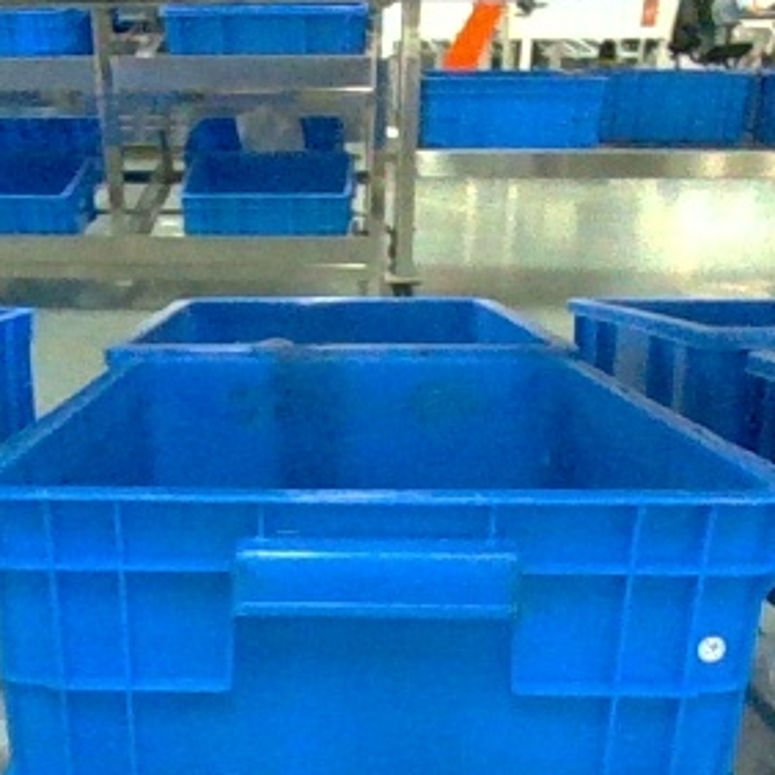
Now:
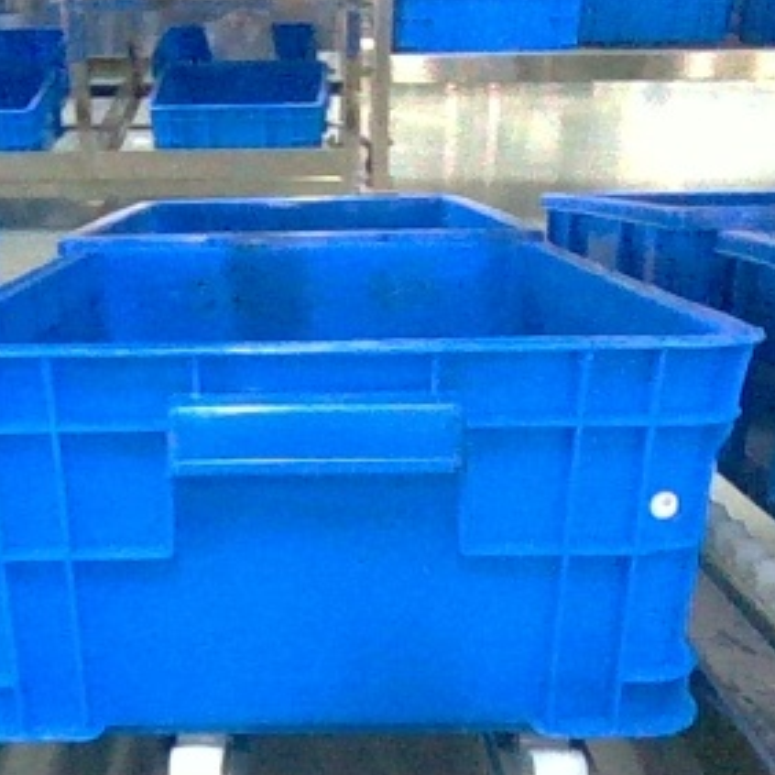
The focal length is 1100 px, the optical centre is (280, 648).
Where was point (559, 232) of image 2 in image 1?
[587, 339]
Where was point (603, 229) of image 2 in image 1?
[631, 340]
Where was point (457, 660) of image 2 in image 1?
out of view
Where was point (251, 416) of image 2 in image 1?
[314, 562]
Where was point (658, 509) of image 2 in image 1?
[705, 653]
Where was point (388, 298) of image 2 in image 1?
[426, 409]
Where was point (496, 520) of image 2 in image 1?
[547, 662]
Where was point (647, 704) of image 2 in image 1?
out of view
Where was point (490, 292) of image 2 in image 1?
[525, 406]
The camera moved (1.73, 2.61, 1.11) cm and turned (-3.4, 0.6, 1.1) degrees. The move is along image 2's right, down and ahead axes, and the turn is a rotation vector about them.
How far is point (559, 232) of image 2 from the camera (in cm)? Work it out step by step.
Same point in image 1: (587, 339)
Lens distortion: small
Without the rotation = (587, 339) rotated by (3.4, -0.6, -1.1) degrees = (574, 262)
Shift in y = 262 − 232 = 30 px
Pixels from centre = 262 − 648 = -386 px
Depth = (focal length × move down − pixels from centre × move ahead) / shift = (1100 × 2.61 − (-386) × 1.11) / 30 = (2871 − (-428.46)) / 30 = 3299.46 / 30 = 110.0 cm
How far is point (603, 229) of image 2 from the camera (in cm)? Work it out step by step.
Same point in image 1: (631, 340)
Lens distortion: small
Without the rotation = (631, 340) rotated by (3.4, -0.6, -1.1) degrees = (618, 263)
Shift in y = 263 − 229 = 34 px
Pixels from centre = 263 − 648 = -385 px
Depth = (focal length × move down − pixels from centre × move ahead) / shift = (1100 × 2.61 − (-385) × 1.11) / 34 = (2871 − (-427.35)) / 34 = 3298.35 / 34 = 97.0 cm
